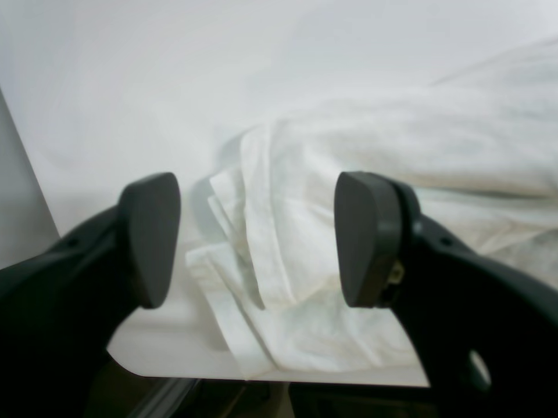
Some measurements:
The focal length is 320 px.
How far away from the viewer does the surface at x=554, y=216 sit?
approximately 175 mm

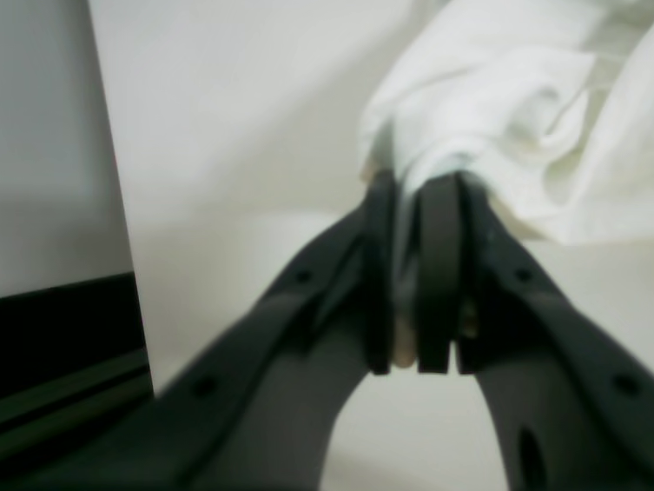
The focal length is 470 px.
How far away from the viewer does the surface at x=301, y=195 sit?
approximately 264 mm

